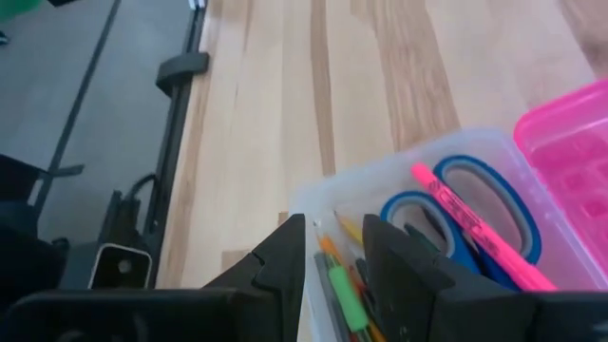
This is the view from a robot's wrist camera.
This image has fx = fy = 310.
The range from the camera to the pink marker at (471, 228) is 16.2 centimeters.
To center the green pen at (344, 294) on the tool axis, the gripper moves 1.2 centimeters to the right and 7.3 centimeters down.
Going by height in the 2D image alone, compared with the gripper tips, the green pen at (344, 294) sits lower.
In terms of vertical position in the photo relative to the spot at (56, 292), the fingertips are further up.
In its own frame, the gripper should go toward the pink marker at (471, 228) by 7.7 centimeters to the right and 2.8 centimeters down.
